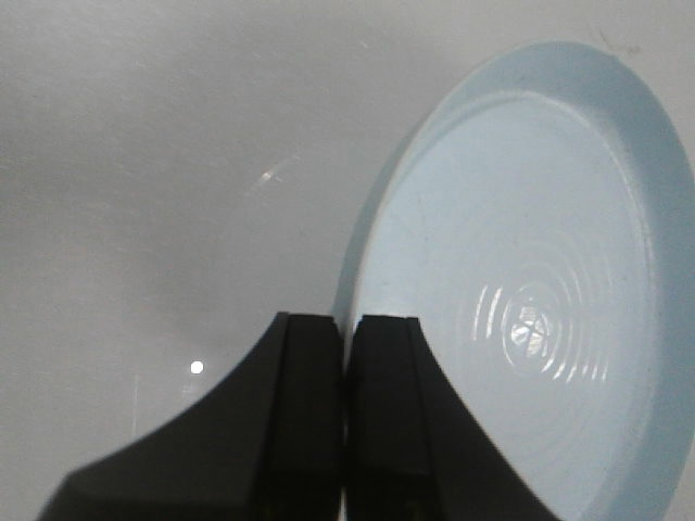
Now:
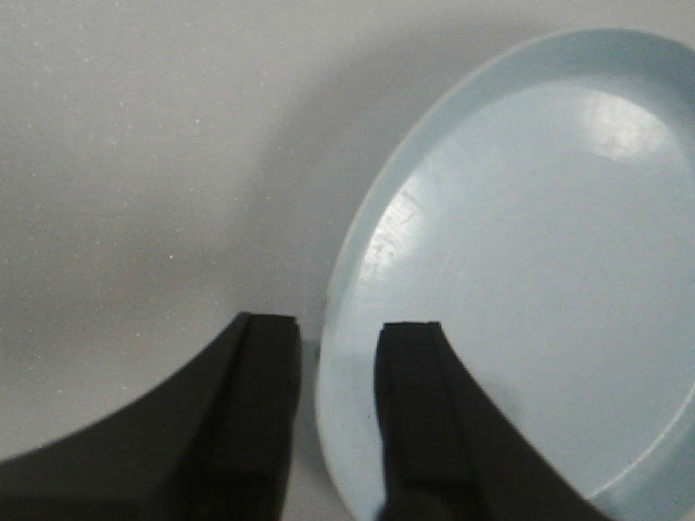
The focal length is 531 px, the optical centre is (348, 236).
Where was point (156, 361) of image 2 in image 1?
hidden
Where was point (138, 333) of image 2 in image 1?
hidden
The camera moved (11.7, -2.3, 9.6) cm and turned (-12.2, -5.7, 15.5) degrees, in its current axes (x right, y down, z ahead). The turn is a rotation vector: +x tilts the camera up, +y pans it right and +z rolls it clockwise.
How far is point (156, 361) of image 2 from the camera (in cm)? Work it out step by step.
Match in image 1: hidden, so can't triangulate
Depth ~ 15.8 cm
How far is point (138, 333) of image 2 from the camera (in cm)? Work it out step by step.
Match in image 1: hidden, so can't triangulate
Depth ~ 15.6 cm
